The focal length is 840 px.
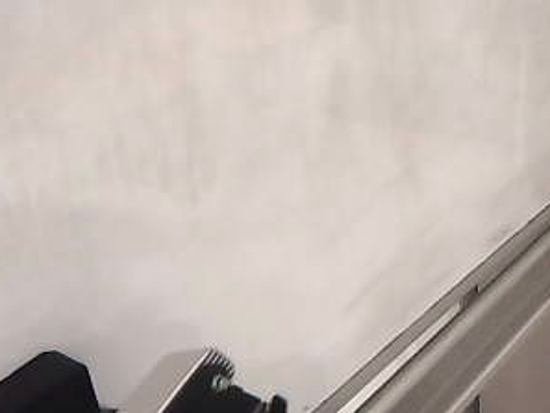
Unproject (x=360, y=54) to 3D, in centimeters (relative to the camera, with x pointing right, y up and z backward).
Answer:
(5.7, 10.1, -55.8)

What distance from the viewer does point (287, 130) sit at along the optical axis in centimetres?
51.6

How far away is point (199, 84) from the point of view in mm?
451

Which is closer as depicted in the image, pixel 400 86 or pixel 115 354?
pixel 115 354

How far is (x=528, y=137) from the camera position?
797mm

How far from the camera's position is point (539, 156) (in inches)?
32.73

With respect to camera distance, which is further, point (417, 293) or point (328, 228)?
point (417, 293)

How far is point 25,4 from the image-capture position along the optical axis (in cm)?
36.5

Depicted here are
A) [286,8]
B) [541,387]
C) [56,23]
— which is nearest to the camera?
[56,23]

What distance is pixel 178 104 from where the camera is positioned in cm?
44.3

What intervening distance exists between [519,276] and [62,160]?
0.531 m

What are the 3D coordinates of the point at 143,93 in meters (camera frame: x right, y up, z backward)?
(-0.065, 0.056, -0.424)

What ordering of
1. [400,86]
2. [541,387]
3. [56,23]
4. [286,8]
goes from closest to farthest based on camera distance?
[56,23]
[286,8]
[400,86]
[541,387]

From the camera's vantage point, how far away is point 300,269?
0.555 m

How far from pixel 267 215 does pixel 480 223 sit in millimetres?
301

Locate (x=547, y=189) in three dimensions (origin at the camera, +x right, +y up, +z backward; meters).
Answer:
(0.283, 0.017, -0.861)

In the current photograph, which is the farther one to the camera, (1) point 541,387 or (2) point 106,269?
(1) point 541,387

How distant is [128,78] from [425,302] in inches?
14.81

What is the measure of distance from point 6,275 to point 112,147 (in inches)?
3.09

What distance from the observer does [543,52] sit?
30.99 inches

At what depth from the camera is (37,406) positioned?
0.375m

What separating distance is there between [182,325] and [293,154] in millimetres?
127

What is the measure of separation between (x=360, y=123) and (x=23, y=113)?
10.26 inches
